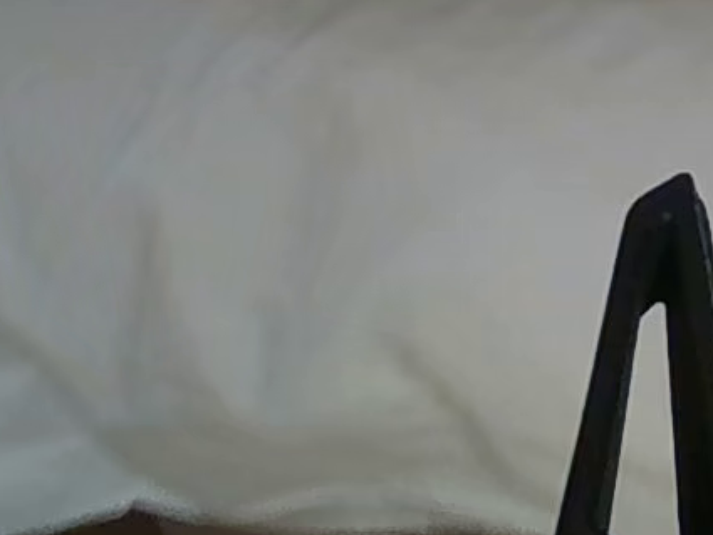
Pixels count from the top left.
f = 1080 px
- 3D distance between point (416, 41) and point (484, 62): 3.4 centimeters
- point (91, 7) distance from point (7, 448): 22.3 centimeters
- sensor-to-point (91, 7) distance: 55.7 centimeters
- point (426, 307) distance to camera: 50.1 centimeters
- point (296, 514) range from camera: 61.8 centimeters
- point (7, 448) farther than point (484, 62) by: 9.9 centimeters
- point (556, 158) ↔ point (426, 307) distance: 9.0 centimeters
- measured depth of point (416, 41): 51.7 centimeters
